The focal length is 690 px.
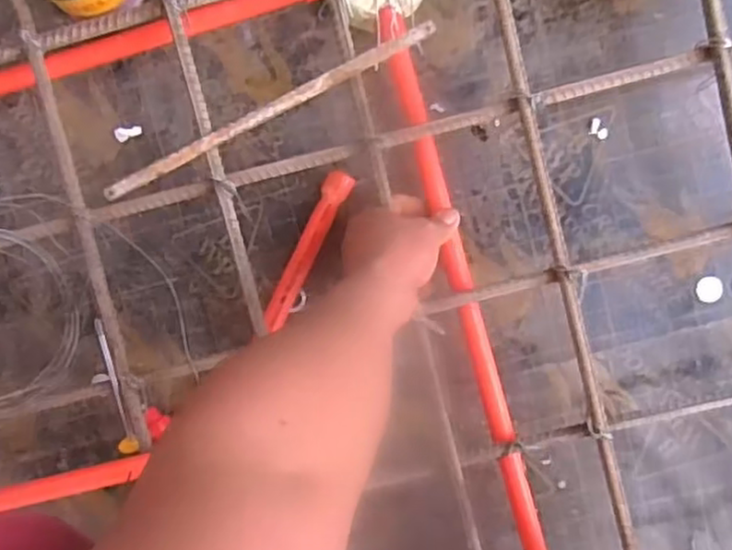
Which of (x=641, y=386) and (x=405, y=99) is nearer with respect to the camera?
(x=405, y=99)

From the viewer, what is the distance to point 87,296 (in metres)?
0.617

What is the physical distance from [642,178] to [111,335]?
1.765ft

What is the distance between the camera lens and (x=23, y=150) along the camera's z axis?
650mm

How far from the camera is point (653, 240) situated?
2.374 ft

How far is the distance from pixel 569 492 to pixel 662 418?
120 mm

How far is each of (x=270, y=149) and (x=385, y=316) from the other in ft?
0.846

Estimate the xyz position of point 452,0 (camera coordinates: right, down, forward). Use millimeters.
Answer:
(71, -245, 661)

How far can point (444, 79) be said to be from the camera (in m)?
0.683

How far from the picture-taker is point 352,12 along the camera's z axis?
0.635m

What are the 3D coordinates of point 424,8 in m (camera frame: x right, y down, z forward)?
(0.046, -0.236, 0.652)

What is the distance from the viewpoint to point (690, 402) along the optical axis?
0.719 m

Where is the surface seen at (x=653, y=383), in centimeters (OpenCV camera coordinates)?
(28.2, 11.2, 73.1)

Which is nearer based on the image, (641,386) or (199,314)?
(199,314)

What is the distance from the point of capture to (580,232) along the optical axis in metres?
0.737

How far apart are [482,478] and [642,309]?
23.4 centimetres

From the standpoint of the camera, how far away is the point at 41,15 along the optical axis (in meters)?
0.633

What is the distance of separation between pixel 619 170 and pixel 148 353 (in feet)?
1.664

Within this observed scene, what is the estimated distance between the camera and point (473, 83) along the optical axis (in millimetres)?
698

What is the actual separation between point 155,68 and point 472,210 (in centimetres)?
33.2
